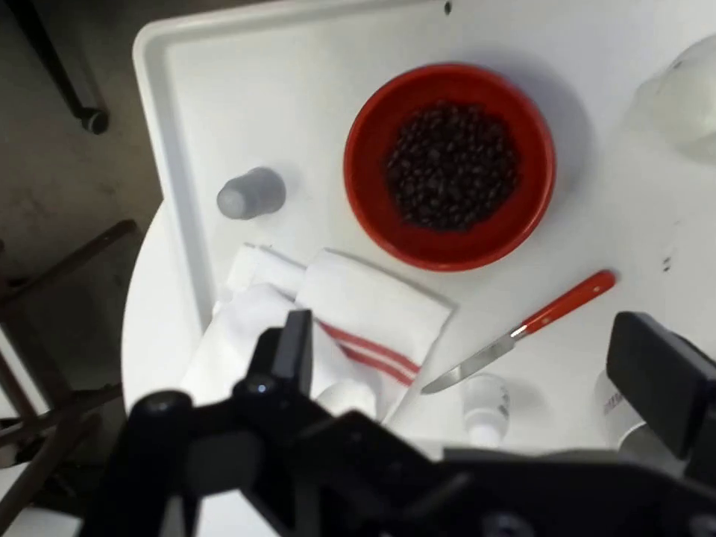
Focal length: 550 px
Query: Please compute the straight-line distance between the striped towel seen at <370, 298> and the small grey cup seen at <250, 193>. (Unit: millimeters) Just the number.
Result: 151
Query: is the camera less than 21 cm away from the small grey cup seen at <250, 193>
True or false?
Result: false
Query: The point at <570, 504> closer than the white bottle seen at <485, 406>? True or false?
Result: true
